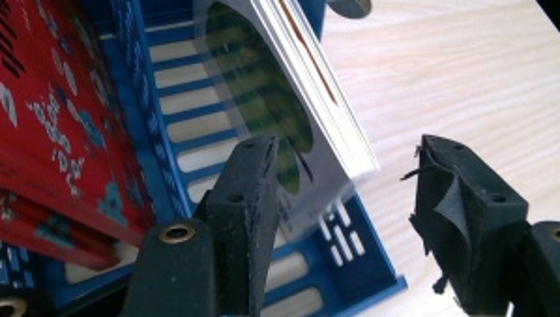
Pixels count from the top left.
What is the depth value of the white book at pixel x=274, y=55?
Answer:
7.6 in
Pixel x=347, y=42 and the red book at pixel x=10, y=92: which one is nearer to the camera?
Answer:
the red book at pixel x=10, y=92
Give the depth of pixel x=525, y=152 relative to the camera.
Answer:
14.1 in
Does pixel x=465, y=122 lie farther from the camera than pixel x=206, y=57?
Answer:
yes
